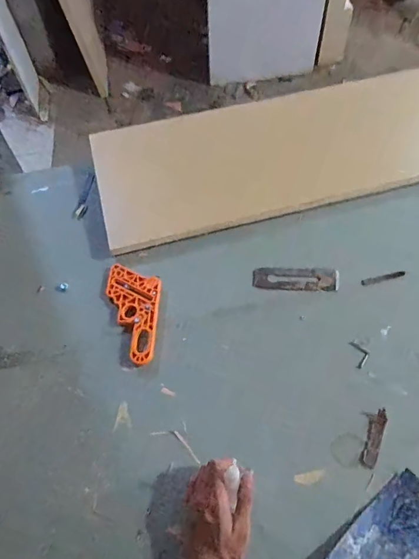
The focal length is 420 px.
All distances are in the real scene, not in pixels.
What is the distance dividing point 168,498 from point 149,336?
0.768ft

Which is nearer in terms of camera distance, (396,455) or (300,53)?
(396,455)

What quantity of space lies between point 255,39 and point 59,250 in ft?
6.57

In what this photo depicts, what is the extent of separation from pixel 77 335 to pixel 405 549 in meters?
0.55

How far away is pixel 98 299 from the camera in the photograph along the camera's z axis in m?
0.73

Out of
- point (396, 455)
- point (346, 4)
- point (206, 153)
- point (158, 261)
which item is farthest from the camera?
point (346, 4)

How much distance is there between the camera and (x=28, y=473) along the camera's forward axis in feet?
1.92

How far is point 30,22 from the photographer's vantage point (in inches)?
84.84

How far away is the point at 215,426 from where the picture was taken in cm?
61.4

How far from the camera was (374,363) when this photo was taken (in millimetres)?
650

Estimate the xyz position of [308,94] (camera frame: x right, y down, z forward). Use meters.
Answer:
(0.236, -0.441, 0.998)

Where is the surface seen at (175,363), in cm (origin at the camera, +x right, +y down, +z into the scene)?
(-5.4, 13.3, 66.1)

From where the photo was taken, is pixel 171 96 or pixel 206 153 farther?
pixel 171 96

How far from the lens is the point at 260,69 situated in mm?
2405

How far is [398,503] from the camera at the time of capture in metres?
0.55

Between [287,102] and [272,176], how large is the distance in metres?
0.18

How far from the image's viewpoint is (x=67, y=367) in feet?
2.18

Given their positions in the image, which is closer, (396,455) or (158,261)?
(396,455)

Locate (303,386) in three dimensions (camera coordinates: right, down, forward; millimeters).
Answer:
(145, 164, 640)

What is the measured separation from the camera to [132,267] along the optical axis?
75.1cm

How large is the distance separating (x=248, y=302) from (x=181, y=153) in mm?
506

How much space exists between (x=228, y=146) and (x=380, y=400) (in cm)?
71.1

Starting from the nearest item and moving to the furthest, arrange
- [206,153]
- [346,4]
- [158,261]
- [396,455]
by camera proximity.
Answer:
[396,455], [158,261], [206,153], [346,4]
